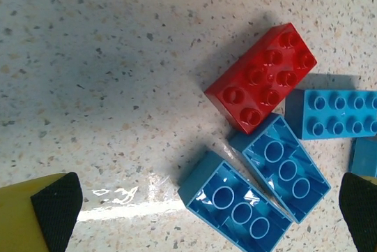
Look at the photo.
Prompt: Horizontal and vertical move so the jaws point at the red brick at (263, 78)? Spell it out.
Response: right by three centimetres; up by one centimetre

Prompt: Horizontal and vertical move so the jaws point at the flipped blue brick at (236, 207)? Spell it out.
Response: right by one centimetre; down by five centimetres

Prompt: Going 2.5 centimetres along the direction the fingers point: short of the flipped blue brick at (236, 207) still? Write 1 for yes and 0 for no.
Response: 1

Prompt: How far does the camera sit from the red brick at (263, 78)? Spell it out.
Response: fifteen centimetres

